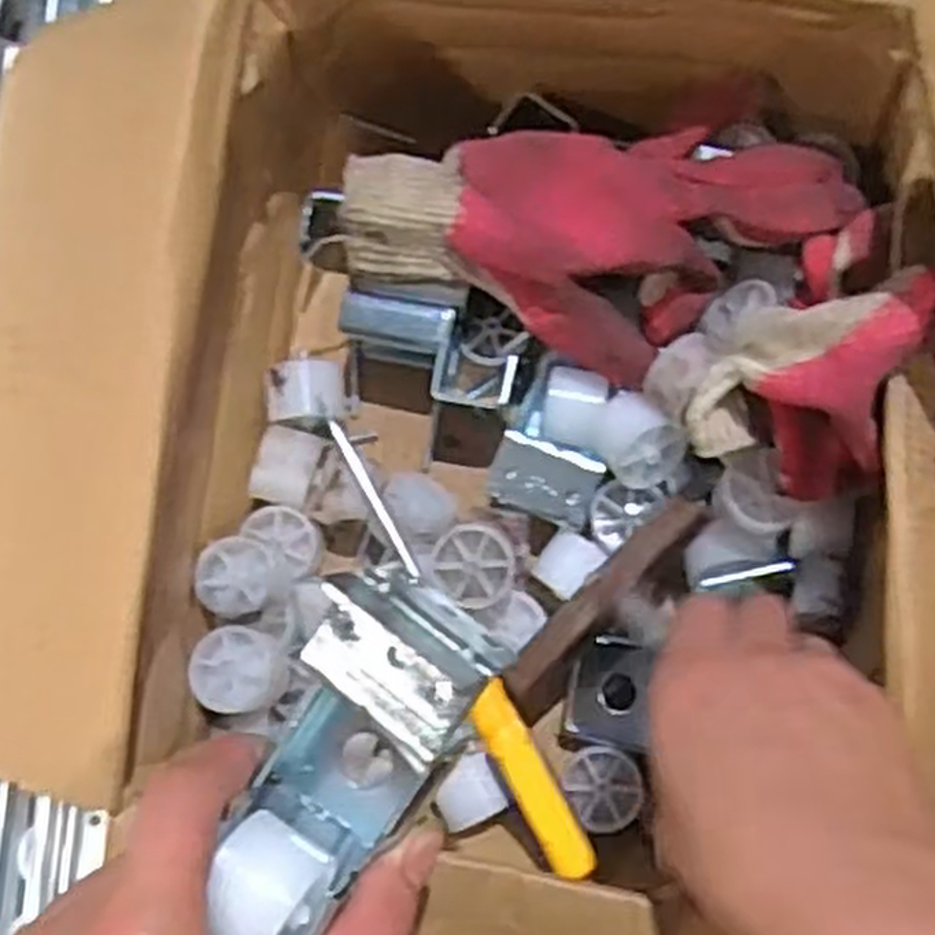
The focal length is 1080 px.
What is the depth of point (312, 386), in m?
0.473
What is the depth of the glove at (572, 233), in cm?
44.1
